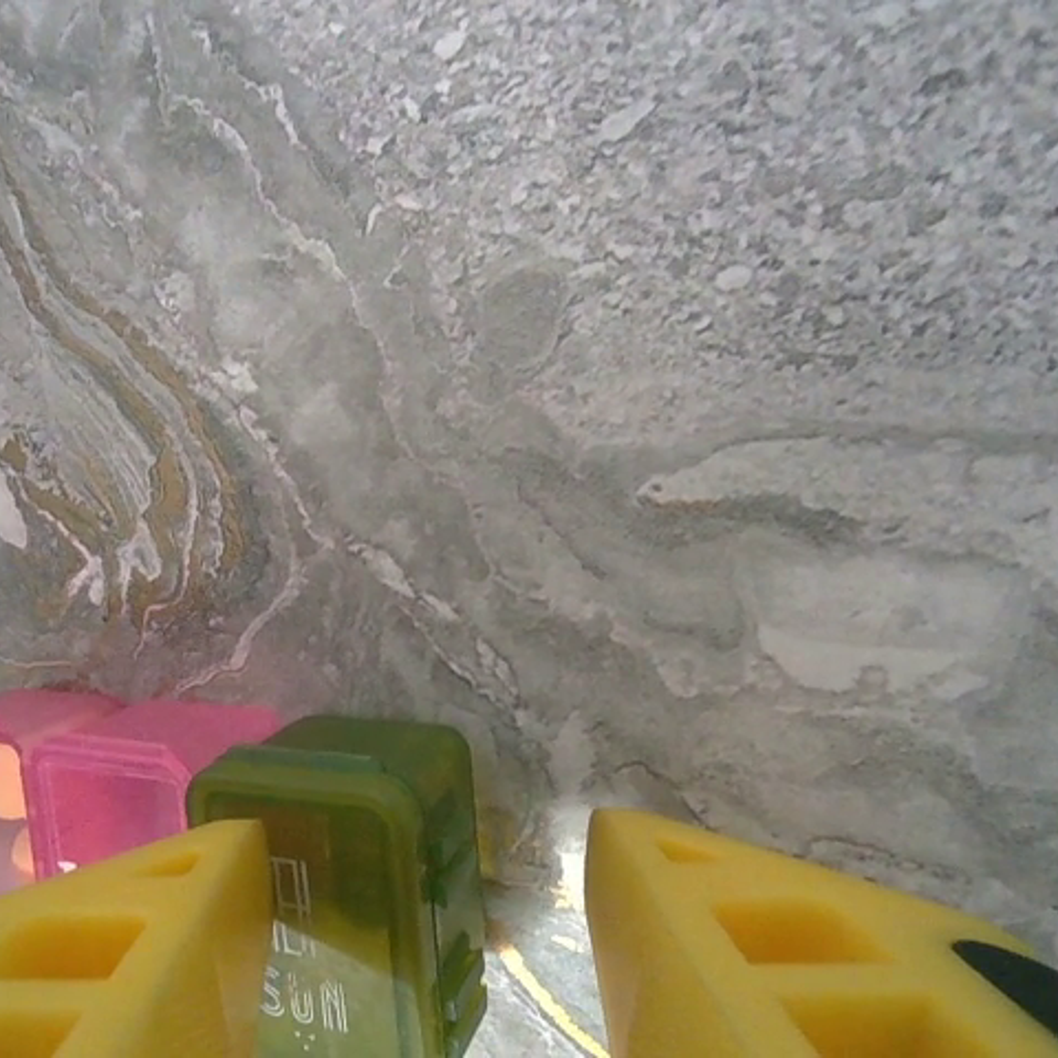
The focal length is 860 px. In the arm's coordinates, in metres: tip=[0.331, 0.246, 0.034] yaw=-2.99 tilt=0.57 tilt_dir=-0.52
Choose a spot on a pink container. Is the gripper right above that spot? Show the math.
Pink container: pixel (91, 770)
Going straight down, the gripper lands at: (429, 855)
Offset right in the picture ≈ -0.046 m
Offset up in the picture ≈ 0.004 m
Picture right, in the arm's axes = (cos(yaw), sin(yaw)) = (cos(-2.99), sin(-2.99)) = (-0.989, -0.151)
Picture up, in the arm's axes = (-sin(yaw), cos(yaw)) = (0.151, -0.989)
Move = offset right × picture right + offset up × picture up = -0.046 × (-0.989, -0.151) + 0.004 × (0.151, -0.989) = (0.046, 0.003) m
New position = tip + move = (0.331, 0.246) + (0.046, 0.003) = (0.377, 0.249) m
Distance to move = √(0.046² + 0.003²) = 0.046 m
Lined up (within 0.02 m)? 0.046 ≥ 0.02, so no
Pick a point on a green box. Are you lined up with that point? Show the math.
Green box: pixel (364, 803)
Going straight down, the gripper lands at: (429, 855)
Offset right in the picture ≈ -0.004 m
Offset up in the picture ≈ 0.009 m
Picture right, in the arm's axes = (cos(yaw), sin(yaw)) = (cos(-2.99), sin(-2.99)) = (-0.989, -0.151)
Picture up, in the arm's axes = (-sin(yaw), cos(yaw)) = (0.151, -0.989)
Move = offset right × picture right + offset up × picture up = -0.004 × (-0.989, -0.151) + 0.009 × (0.151, -0.989) = (0.005, -0.008) m
New position = tip + move = (0.331, 0.246) + (0.005, -0.008) = (0.336, 0.238) m
Distance to move = √(0.005² + (-0.008)²) = 0.009 m
Lined up (within 0.02 m)? 0.009 < 0.02, so yes
